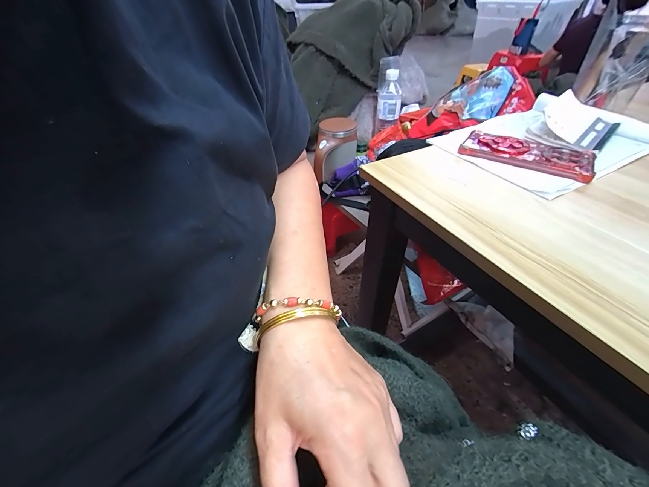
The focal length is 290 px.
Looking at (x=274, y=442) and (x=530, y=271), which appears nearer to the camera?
(x=274, y=442)

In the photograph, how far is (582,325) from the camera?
219 mm

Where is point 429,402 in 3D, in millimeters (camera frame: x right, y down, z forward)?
(89, 134, 242)

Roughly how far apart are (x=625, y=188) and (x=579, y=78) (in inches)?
13.38

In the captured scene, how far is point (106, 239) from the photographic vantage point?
11.6 cm

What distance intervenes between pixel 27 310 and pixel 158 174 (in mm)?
66

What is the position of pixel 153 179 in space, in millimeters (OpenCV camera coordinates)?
(-73, -27, 121)

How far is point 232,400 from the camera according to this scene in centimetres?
19.9

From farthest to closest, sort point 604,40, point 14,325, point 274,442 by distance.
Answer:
point 604,40
point 274,442
point 14,325

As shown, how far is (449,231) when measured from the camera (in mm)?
305

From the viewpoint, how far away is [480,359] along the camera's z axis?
920mm

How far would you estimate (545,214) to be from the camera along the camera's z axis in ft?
1.06

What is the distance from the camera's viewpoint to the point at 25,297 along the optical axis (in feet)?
0.33

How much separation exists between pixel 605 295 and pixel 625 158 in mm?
400

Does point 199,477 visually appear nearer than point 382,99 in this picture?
Yes

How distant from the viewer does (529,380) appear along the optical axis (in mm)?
838

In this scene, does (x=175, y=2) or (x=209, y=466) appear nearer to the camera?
(x=175, y=2)

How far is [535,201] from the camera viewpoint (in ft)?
1.13

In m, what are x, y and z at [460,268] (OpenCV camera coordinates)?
(0.153, 0.029, 0.321)

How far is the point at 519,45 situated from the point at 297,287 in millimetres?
2740

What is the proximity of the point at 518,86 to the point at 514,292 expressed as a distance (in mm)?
640

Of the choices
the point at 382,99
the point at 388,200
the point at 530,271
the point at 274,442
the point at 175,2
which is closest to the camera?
the point at 175,2

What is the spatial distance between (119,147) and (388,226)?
1.166ft
